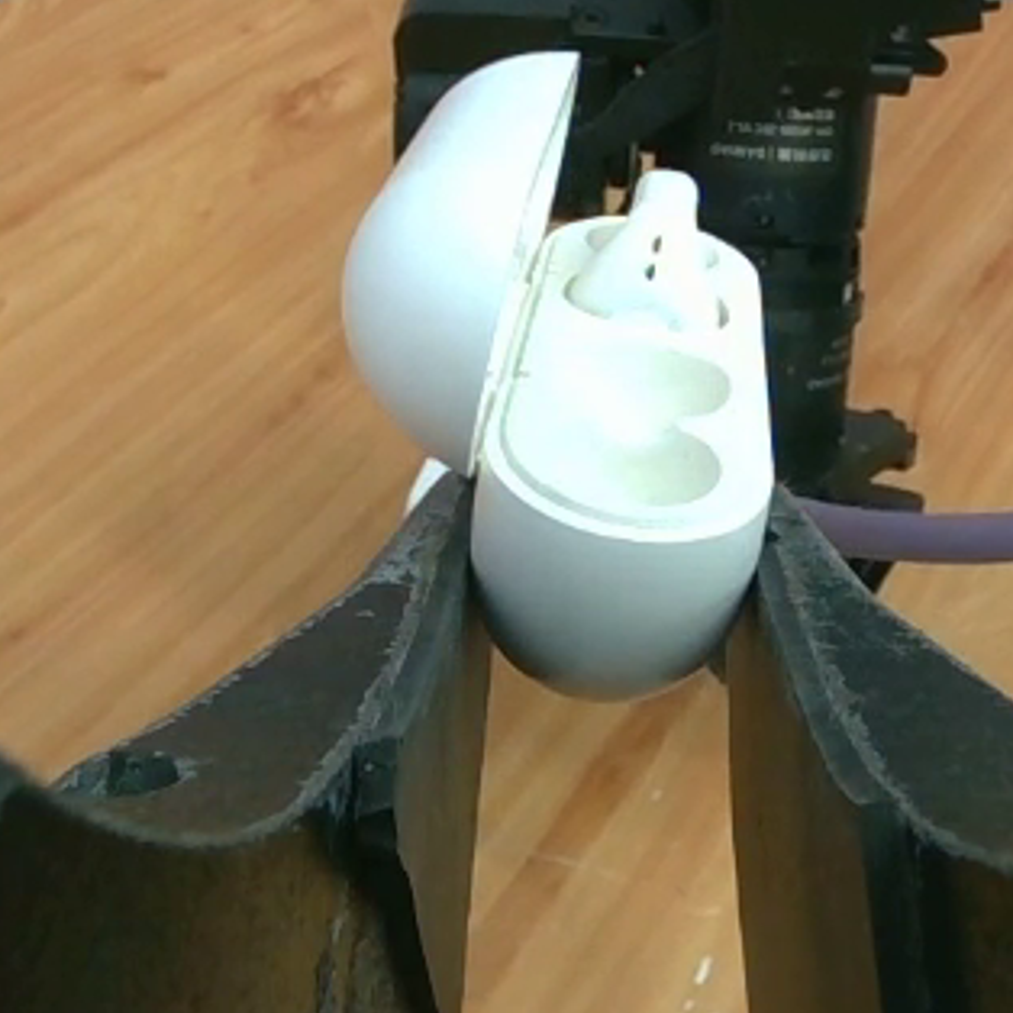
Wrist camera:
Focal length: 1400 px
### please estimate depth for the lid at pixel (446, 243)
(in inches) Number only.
4.2

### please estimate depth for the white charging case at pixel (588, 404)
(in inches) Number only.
4.7

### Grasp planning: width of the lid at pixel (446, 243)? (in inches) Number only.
0.5

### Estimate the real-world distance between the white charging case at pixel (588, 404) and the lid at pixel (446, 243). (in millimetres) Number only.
21

